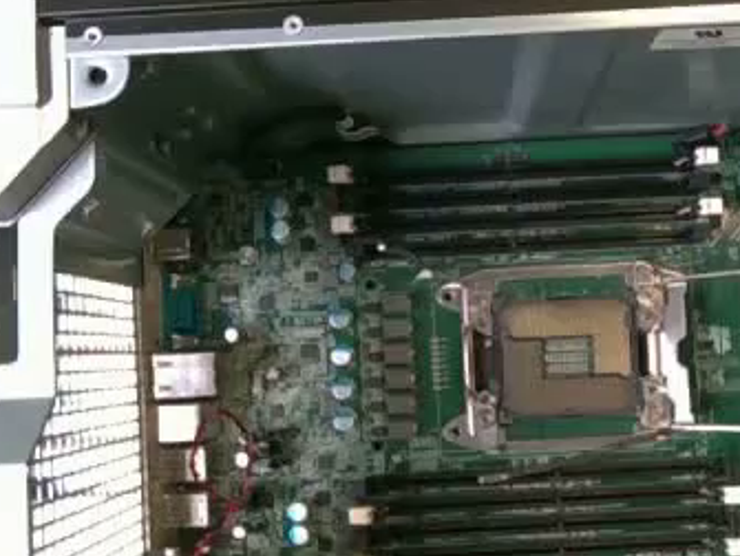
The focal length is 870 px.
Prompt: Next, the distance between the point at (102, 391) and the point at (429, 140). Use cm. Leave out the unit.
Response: 16.1

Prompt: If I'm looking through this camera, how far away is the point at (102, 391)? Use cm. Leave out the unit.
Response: 30.1

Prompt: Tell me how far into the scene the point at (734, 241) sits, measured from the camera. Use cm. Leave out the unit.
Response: 34.9

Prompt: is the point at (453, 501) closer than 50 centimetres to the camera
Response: yes

